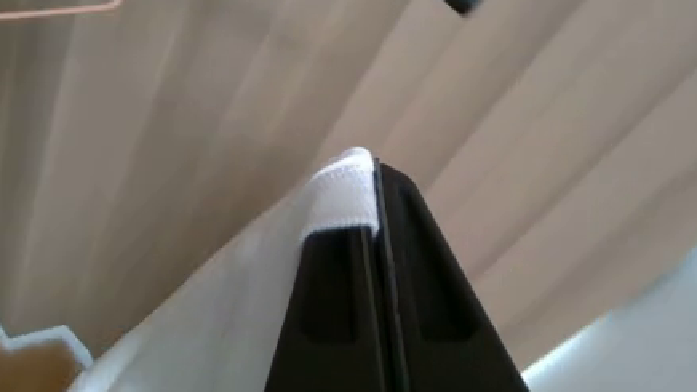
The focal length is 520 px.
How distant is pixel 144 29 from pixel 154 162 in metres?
0.235

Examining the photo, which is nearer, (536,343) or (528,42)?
(528,42)

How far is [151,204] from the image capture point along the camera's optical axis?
0.932m

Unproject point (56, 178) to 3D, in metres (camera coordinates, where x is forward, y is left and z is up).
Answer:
(0.870, 0.498, 0.030)

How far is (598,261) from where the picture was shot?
2.932 ft

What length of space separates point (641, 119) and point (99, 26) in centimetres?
76.3

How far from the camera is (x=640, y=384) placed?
86.7 cm

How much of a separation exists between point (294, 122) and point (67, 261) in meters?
0.593

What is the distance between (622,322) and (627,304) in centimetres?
3.7

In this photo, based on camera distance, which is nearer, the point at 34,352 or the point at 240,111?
the point at 240,111

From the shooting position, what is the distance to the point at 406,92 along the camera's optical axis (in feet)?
2.510

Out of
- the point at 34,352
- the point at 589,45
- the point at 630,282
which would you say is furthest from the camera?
the point at 34,352

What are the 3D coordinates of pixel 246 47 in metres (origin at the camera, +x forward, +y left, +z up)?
(0.745, 0.146, 0.213)

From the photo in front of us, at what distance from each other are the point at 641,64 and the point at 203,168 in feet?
2.174

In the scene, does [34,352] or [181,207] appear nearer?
[181,207]

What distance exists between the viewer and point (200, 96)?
0.798 m

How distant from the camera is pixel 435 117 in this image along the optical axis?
2.570 feet

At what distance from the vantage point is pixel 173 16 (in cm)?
72.8

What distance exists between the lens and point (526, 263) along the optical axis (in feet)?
3.028

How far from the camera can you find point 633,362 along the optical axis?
0.895m

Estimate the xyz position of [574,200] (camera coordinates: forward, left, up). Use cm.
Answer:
(83.1, -35.3, -0.7)

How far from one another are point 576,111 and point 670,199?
0.217 metres

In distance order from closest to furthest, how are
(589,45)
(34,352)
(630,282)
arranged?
(589,45) → (630,282) → (34,352)
